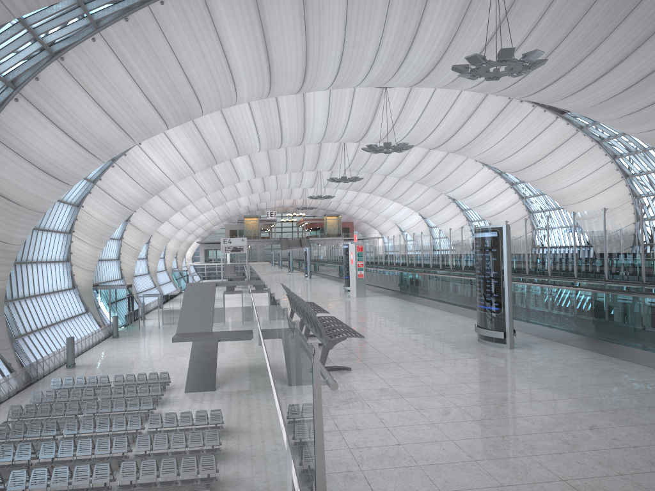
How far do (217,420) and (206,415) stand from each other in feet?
1.44

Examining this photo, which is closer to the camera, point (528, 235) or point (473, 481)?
point (473, 481)

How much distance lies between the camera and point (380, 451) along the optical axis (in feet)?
14.2

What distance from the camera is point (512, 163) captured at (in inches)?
2095

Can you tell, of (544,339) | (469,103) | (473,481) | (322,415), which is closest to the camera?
(322,415)

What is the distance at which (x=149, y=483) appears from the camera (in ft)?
50.4

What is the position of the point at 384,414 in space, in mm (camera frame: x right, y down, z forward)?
(529, 1582, 5303)

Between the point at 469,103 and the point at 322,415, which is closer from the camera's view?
the point at 322,415

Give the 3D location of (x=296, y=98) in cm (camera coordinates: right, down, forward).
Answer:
(-240, -1140, 4385)

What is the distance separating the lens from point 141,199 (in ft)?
158

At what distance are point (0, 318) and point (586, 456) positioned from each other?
3261 cm

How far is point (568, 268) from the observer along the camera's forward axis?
37.9 ft

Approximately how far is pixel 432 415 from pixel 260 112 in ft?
136

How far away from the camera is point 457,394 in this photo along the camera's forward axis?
5976 millimetres

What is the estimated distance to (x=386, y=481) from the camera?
3754mm

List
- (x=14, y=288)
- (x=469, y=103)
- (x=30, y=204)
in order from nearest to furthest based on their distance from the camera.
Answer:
(x=30, y=204) < (x=14, y=288) < (x=469, y=103)

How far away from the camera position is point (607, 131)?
150 feet

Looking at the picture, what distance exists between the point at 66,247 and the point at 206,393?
2423cm

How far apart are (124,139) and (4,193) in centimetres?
645

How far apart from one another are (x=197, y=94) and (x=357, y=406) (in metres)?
26.9

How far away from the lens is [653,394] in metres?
5.73

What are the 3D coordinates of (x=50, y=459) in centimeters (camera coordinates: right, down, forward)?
(-904, 701, 1853)

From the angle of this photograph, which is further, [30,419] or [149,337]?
[149,337]
